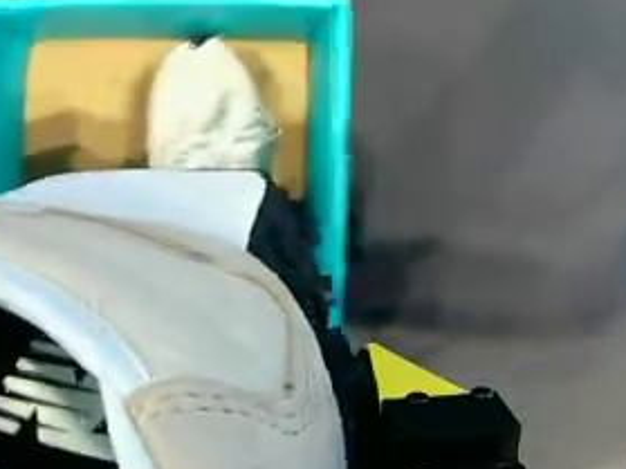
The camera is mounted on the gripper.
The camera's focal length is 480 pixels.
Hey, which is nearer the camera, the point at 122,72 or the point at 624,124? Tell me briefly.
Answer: The point at 122,72, I think.
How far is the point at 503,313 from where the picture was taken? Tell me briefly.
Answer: Somewhere near 20.2 inches.
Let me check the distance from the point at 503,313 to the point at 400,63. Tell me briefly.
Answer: I'd say 11.9 inches.
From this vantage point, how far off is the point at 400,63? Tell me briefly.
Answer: I'd say 17.2 inches.
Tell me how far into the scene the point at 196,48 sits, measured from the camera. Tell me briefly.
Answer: Depth: 13.7 inches.
